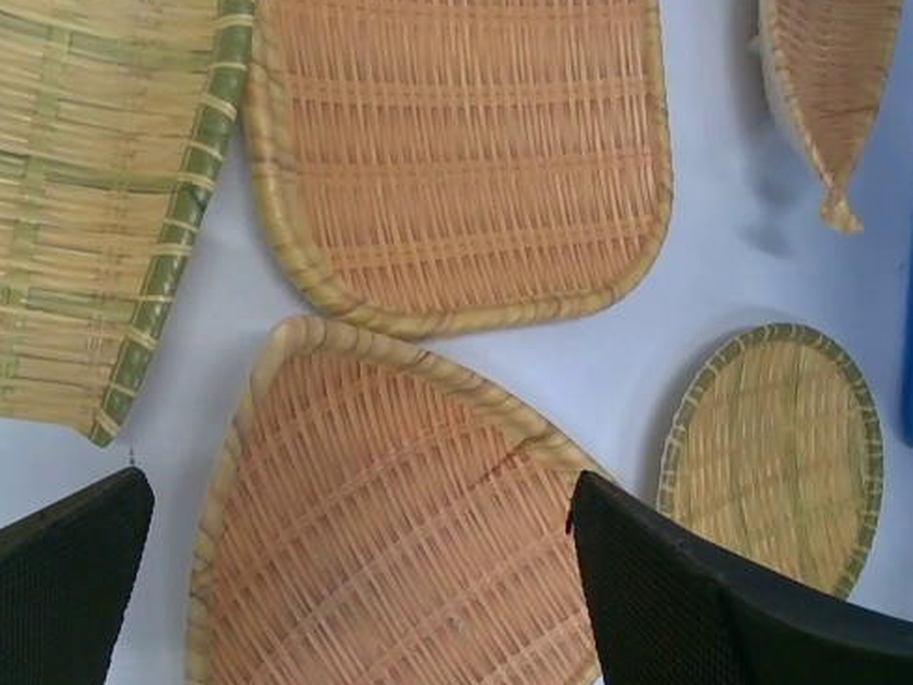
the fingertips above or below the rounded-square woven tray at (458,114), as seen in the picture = Below.
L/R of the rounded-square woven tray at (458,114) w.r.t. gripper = Right.
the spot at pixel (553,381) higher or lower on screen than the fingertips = Higher.
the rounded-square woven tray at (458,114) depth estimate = 301 mm.
